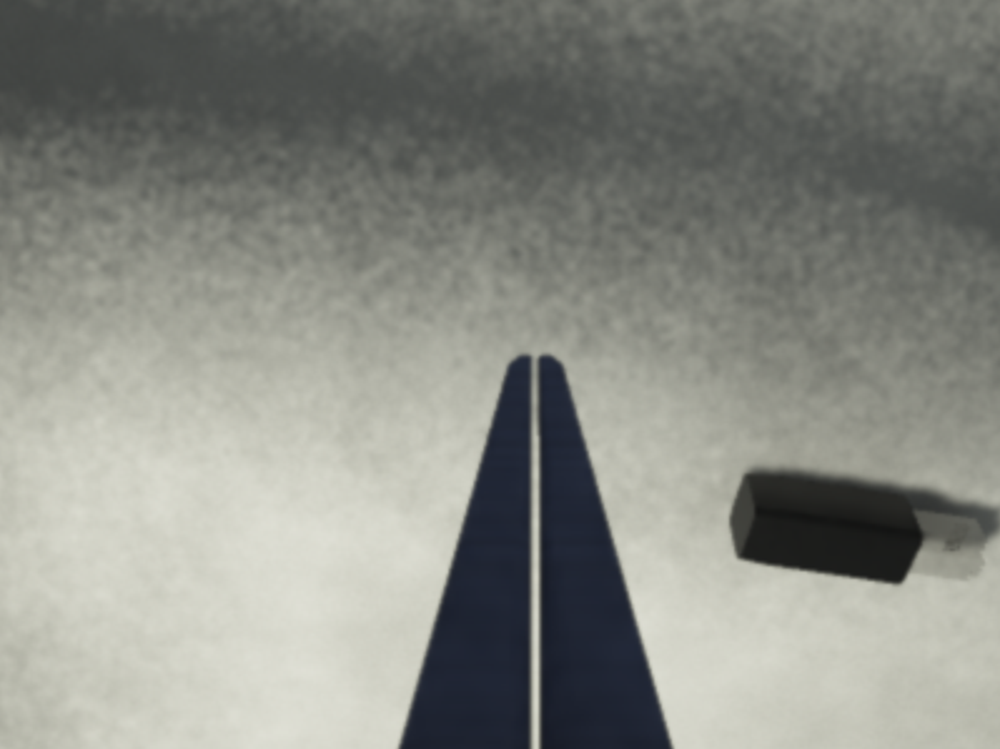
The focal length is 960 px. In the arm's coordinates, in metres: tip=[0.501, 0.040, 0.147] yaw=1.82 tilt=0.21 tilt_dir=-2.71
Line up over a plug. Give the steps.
Plug: pixel (850, 532)
Spot straight below the gripper: (549, 171)
Offset right in the image ≈ 0.061 m
Offset up in the image ≈ -0.071 m
Image right, in the arm's axes = (cos(yaw), sin(yaw)) = (cos(1.82), sin(1.82)) = (-0.247, 0.969)
Image up, in the arm's axes = (-sin(yaw), cos(yaw)) = (-0.969, -0.247)
Move = offset right · image right + offset up · image up = 0.061 · (-0.247, 0.969) + (-0.071) · (-0.969, -0.247) = (0.054, 0.077) m
New position = tip + move = (0.501, 0.040) + (0.054, 0.077) = (0.555, 0.117) m
Length of the move = √(0.054² + 0.077²) = 0.094 m
Lined up already (within 0.02 m)? 0.094 ≥ 0.02, so no
